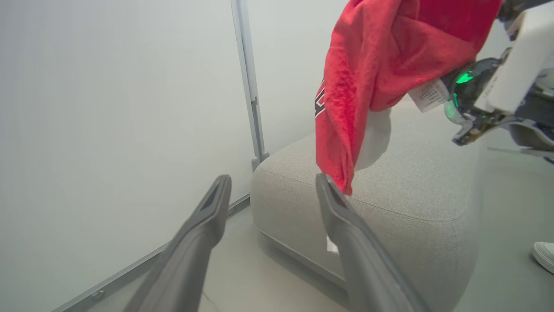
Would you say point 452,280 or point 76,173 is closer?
point 452,280

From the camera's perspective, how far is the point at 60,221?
527 millimetres

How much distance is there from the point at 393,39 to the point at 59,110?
68.9cm

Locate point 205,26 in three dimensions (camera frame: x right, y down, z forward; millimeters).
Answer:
(-238, -424, 719)

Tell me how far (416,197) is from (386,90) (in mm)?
329

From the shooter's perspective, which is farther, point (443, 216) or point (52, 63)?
point (52, 63)

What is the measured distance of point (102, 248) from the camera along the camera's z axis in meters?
0.614

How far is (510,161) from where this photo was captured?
3.512 ft

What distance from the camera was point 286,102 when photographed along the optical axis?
1.117 metres

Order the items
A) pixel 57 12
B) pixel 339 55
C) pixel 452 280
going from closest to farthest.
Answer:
pixel 339 55 < pixel 452 280 < pixel 57 12

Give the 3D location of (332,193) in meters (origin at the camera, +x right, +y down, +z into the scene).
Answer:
(0.023, 0.017, 0.086)

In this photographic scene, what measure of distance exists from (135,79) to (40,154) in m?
0.290

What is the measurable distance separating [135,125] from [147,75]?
153mm

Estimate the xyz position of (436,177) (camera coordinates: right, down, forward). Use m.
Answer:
(0.340, 0.055, 0.442)

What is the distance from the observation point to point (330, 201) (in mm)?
80

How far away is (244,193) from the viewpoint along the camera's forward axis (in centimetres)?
101.9

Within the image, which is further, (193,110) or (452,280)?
(193,110)

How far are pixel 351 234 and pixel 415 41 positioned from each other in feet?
0.519

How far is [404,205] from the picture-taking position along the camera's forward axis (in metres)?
0.397

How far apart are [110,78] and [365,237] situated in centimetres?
70.7

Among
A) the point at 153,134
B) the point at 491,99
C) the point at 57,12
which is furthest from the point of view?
the point at 153,134

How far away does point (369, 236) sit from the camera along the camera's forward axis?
64 mm

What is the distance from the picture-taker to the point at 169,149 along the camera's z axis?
0.710 m
